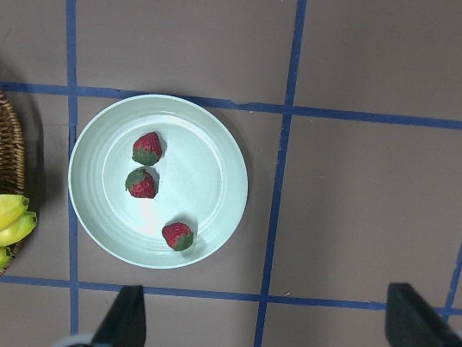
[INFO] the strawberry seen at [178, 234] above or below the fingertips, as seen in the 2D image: Above
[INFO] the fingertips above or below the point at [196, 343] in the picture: Above
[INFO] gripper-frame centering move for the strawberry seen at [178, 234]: Left: 3.2 inches / down: 2.6 inches
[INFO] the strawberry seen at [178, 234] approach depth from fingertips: 11.2 inches
